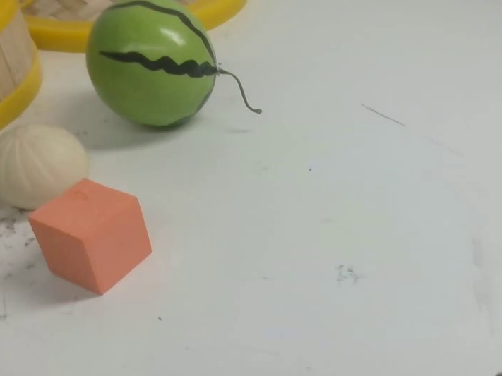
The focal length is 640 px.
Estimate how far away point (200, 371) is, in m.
0.27
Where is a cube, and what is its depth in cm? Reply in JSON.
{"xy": [88, 226], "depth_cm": 28.4}
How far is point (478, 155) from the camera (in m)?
0.37
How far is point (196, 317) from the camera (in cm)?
28.8
